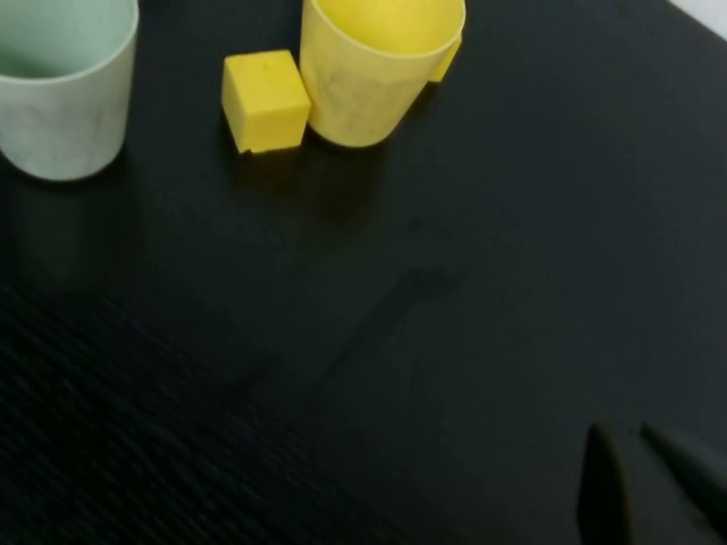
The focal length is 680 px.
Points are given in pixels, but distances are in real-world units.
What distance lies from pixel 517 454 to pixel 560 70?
0.268 meters

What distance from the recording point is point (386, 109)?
36.7 centimetres

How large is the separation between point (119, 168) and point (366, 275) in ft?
0.451

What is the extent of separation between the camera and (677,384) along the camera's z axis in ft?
1.261

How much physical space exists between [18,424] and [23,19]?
18.1 cm

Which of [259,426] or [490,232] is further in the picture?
[490,232]

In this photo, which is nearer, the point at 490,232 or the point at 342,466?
the point at 342,466

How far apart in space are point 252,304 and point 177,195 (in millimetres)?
70

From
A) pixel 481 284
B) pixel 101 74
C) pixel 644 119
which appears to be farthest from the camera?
pixel 644 119

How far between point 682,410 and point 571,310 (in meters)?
0.079

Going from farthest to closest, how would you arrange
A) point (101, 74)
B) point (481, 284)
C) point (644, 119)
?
point (644, 119), point (481, 284), point (101, 74)

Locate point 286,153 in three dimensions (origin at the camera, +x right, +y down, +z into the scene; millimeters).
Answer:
(-38, -71, 382)

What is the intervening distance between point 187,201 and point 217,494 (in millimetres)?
147

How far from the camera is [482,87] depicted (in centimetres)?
44.3

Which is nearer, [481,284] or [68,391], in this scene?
[68,391]

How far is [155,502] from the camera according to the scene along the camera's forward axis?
29.0 centimetres

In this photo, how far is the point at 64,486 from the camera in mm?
284

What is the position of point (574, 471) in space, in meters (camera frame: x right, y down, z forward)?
(0.110, 0.096, 0.346)

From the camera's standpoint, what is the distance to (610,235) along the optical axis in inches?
16.45

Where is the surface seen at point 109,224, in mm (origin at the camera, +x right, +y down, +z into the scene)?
(-120, -28, 338)

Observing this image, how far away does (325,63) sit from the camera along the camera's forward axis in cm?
34.3

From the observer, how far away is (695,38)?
0.524m

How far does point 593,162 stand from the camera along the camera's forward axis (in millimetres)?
440
